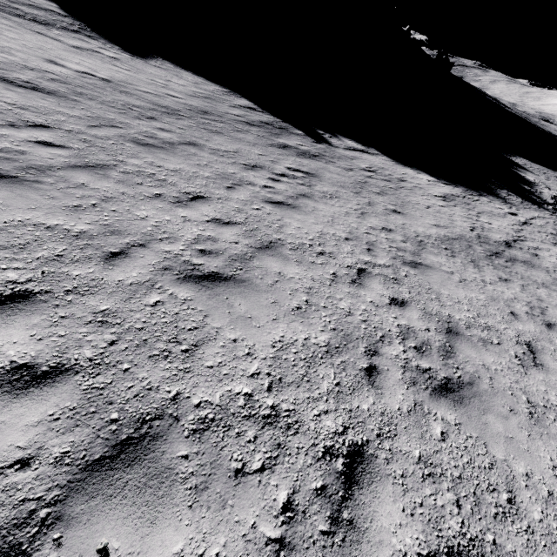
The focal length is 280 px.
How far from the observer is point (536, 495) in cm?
338

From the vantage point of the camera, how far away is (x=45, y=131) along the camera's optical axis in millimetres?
6453

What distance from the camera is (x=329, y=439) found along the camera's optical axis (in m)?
3.07

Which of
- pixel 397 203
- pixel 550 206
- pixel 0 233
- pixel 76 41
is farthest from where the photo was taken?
pixel 550 206

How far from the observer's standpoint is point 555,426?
4.48 metres

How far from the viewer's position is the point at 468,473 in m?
3.31

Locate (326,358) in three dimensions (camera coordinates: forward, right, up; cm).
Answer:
(398, 69, -114)

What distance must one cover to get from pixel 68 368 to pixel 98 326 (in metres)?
0.56

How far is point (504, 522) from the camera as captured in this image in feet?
9.82

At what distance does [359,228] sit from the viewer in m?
8.46

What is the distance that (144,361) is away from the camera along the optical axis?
304cm

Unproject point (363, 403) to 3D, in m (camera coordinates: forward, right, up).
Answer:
(3.59, 1.09, -1.61)

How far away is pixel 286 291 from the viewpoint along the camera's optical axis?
4.86 meters

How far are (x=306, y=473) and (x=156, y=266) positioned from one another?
3.36 metres

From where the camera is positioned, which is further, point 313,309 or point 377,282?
point 377,282

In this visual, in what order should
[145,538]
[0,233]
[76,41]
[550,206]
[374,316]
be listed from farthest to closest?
[550,206] → [76,41] → [374,316] → [0,233] → [145,538]

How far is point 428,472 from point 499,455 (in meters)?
1.31

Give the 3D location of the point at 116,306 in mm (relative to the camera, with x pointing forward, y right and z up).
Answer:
(3459, -2016, -351)

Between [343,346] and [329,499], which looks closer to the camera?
[329,499]

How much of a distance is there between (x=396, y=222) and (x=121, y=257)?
9.14m

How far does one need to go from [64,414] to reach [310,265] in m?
4.46

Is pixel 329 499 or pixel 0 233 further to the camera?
pixel 0 233

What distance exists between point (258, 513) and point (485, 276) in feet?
31.6
